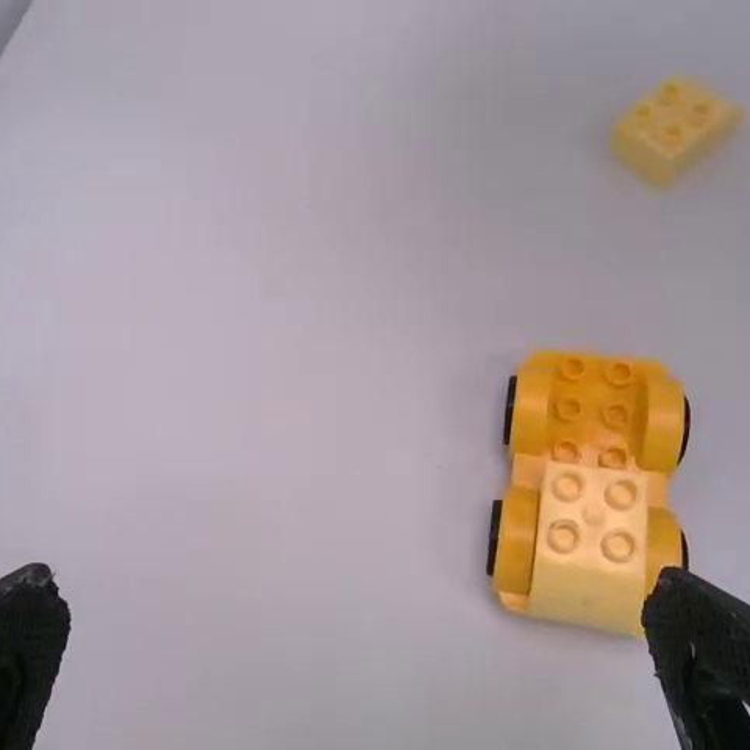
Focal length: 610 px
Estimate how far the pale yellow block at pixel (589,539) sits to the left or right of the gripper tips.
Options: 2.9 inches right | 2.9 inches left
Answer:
2.9 inches right
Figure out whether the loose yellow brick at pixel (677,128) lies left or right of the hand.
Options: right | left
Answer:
right
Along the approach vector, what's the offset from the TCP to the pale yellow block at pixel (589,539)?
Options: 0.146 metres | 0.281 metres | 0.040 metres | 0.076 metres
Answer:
0.076 metres
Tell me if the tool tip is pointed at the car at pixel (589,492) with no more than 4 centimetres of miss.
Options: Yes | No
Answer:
No
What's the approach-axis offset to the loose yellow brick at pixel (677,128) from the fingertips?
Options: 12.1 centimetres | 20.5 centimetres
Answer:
20.5 centimetres
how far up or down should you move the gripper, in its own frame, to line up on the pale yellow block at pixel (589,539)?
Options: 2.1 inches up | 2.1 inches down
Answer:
2.1 inches down
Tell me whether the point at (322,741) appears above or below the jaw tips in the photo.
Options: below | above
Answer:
below
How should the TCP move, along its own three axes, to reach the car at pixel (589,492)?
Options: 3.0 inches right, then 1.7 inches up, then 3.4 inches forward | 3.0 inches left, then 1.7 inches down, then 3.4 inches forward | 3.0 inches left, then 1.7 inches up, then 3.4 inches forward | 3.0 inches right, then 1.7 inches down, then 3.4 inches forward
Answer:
3.0 inches right, then 1.7 inches down, then 3.4 inches forward
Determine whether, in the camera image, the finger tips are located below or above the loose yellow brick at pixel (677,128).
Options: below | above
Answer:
below
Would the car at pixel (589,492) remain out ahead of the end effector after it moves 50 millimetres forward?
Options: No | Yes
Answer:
Yes
